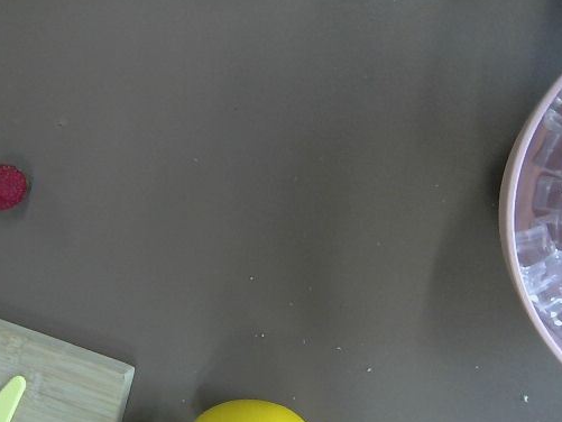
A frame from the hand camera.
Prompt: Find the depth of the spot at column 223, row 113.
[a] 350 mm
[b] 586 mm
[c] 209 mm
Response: a

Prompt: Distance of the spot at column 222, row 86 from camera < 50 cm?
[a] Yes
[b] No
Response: a

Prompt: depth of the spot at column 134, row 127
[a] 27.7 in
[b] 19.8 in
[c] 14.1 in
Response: c

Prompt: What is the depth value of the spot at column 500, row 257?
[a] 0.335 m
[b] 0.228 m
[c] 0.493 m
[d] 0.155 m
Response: a

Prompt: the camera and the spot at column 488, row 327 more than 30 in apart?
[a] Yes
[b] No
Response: b

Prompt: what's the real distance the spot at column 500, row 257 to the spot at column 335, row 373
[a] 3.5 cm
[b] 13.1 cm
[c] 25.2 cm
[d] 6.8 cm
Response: b

